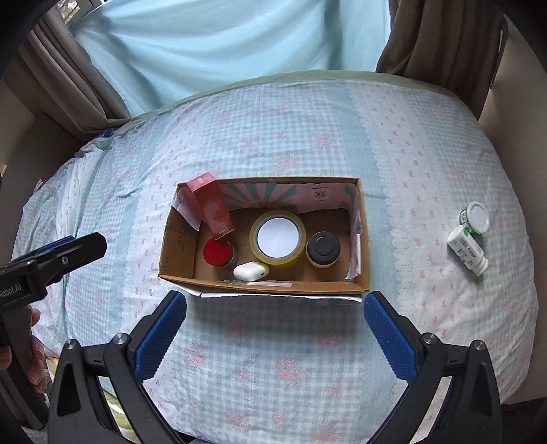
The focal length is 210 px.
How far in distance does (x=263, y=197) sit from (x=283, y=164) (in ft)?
0.39

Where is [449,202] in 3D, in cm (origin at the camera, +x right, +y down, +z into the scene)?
(37.8, -7.0, 33.1)

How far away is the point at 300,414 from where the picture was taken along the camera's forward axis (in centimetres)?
26.3

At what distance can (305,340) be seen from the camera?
316mm

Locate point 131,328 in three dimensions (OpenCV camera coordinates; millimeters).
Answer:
(-336, 222, 375)

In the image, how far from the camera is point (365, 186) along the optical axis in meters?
0.38

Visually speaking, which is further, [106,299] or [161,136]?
[161,136]

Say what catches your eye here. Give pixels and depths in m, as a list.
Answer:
- open cardboard box (364, 235): 0.261 m
- red-lidded jar (217, 252): 0.350 m
- white earbud case (251, 270): 0.323 m
- tall red carton (212, 204): 0.313 m
- black-lidded jar (322, 248): 0.313 m
- yellow tape roll (278, 237): 0.341 m

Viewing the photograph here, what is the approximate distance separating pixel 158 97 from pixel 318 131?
0.92 meters

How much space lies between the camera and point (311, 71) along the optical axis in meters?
0.54

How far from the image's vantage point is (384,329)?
85 mm

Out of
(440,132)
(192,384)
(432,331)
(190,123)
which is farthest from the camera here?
(190,123)

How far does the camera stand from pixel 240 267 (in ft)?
1.08

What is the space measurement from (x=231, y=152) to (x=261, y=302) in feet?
1.14

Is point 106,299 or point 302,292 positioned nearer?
point 302,292

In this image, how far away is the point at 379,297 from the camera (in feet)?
0.33

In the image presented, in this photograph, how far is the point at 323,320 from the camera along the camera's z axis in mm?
323

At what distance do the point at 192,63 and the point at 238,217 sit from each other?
0.82m
